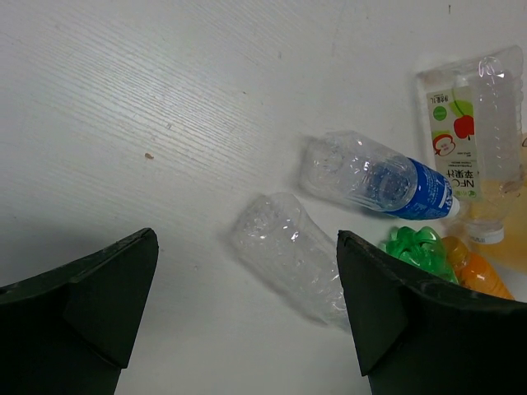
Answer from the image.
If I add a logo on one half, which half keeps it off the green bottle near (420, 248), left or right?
Left.

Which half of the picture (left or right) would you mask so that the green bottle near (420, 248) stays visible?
Left.

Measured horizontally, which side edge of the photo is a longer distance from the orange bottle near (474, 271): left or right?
Left.

